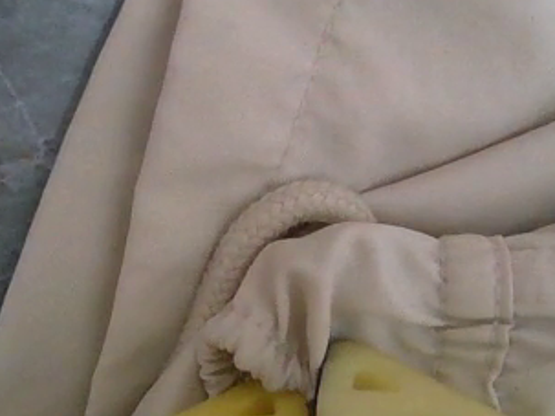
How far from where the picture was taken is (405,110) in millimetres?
103

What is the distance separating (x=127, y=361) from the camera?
9.5cm

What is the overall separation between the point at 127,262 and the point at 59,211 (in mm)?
10

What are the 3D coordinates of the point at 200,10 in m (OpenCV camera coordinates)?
(-0.010, -0.025, 0.088)

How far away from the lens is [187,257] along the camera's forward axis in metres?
0.094

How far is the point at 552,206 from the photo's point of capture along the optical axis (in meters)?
0.113

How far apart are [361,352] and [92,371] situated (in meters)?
0.034

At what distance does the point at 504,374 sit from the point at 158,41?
0.220 ft

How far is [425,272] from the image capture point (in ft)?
0.325

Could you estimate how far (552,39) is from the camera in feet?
0.357

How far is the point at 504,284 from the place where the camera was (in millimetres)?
103

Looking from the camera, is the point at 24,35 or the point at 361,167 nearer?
the point at 24,35

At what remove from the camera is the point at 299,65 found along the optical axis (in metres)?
0.095

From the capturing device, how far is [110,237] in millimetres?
93

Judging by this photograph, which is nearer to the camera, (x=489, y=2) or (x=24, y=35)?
(x=24, y=35)

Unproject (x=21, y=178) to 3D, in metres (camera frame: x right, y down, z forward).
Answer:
(-0.030, -0.004, 0.086)

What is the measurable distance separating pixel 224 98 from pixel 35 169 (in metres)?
0.024

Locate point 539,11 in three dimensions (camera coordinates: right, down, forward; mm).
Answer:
(40, -30, 107)

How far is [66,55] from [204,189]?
2.4 centimetres
